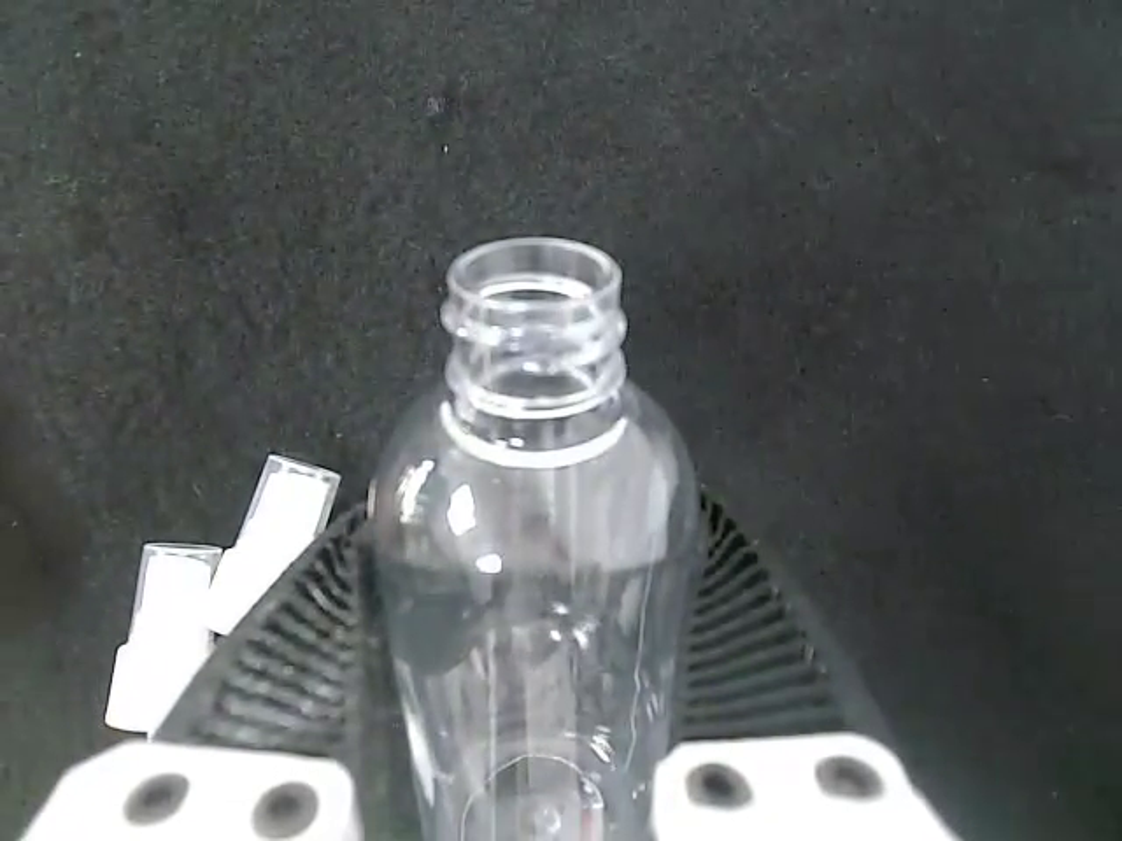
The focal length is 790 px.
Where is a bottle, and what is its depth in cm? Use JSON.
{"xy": [535, 489], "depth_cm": 10.8}
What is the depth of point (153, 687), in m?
0.188
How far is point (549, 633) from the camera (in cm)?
10.9
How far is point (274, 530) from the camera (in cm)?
18.8
